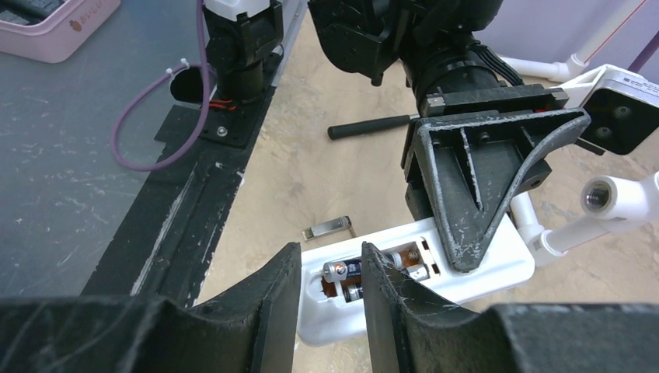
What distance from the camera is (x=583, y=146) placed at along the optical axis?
241 millimetres

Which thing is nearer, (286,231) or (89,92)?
(286,231)

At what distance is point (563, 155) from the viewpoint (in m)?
0.534

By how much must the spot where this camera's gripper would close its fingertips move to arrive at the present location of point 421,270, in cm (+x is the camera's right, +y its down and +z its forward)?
(4.6, 1.4, 2.4)

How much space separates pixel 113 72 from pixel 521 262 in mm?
560

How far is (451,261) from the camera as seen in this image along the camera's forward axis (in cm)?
16.7

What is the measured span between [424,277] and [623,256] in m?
0.446

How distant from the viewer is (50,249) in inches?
13.67

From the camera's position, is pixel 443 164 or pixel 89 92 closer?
pixel 443 164

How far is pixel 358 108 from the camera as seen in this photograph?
0.519m

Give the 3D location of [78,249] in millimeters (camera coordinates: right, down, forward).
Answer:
(-271, 62, 351)

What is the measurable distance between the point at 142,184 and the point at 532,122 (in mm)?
403

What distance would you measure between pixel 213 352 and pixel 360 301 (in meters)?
0.128

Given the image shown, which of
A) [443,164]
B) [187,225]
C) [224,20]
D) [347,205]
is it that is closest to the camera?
[443,164]

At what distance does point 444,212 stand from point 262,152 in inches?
12.59

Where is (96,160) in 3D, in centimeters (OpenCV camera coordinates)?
(-29.2, -3.7, 40.7)

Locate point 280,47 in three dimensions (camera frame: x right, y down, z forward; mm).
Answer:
(-92, -237, 555)

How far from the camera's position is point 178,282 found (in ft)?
1.151

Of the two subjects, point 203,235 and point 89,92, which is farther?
point 89,92

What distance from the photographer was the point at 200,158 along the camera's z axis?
0.432m

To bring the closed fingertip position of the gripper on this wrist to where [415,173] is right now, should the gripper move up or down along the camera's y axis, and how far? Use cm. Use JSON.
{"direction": "up", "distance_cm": 3.8}

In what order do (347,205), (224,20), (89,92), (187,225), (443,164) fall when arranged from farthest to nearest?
(89,92) → (347,205) → (187,225) → (224,20) → (443,164)

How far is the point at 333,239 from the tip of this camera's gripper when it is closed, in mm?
254

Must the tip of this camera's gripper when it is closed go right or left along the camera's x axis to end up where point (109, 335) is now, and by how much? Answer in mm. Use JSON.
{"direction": "left", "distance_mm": 19}

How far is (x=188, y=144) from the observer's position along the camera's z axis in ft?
1.277

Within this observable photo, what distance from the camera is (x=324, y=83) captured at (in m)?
0.535

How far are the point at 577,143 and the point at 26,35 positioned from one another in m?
0.636
